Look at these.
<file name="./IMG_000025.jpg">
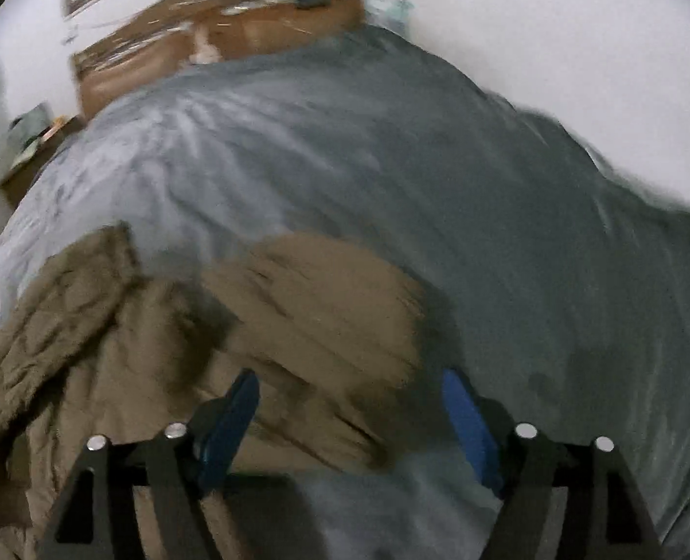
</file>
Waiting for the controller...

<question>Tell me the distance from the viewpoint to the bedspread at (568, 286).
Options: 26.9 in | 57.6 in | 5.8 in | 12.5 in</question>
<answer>12.5 in</answer>
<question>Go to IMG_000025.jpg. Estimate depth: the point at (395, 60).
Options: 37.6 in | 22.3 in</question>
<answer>37.6 in</answer>
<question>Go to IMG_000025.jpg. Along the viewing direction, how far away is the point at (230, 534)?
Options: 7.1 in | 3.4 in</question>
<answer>7.1 in</answer>
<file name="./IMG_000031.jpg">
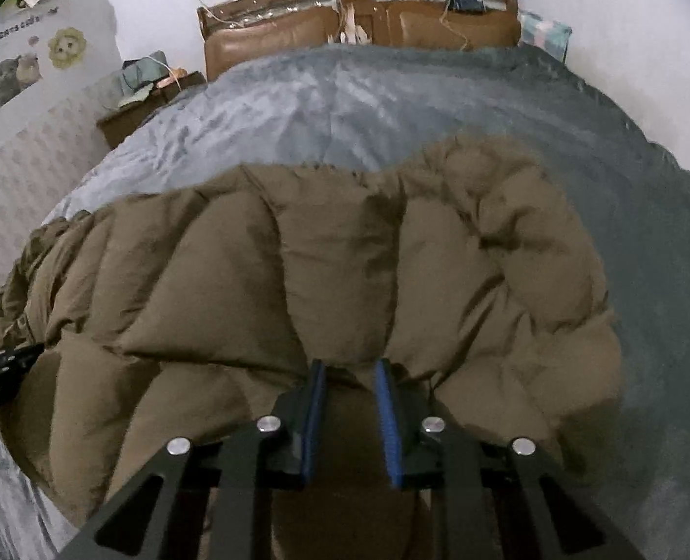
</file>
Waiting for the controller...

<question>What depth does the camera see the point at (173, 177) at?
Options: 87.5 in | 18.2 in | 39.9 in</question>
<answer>18.2 in</answer>
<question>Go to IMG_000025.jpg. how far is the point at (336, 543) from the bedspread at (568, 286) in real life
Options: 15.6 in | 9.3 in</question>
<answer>15.6 in</answer>
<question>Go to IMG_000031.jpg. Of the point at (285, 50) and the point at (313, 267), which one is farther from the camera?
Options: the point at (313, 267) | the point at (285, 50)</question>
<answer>the point at (285, 50)</answer>
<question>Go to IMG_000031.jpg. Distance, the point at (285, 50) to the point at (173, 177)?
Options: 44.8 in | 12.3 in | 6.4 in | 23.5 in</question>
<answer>44.8 in</answer>
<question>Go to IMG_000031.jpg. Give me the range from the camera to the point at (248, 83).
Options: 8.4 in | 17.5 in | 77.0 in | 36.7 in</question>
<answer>36.7 in</answer>
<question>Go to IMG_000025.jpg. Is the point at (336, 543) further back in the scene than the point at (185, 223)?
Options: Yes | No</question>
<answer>No</answer>
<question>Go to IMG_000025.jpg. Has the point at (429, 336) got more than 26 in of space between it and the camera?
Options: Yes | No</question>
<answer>No</answer>
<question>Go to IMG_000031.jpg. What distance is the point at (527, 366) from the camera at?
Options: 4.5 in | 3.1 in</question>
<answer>4.5 in</answer>
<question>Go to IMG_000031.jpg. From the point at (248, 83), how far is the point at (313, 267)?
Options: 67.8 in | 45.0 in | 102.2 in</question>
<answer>45.0 in</answer>
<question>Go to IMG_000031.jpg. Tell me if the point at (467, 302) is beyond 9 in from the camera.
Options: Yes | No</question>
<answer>No</answer>
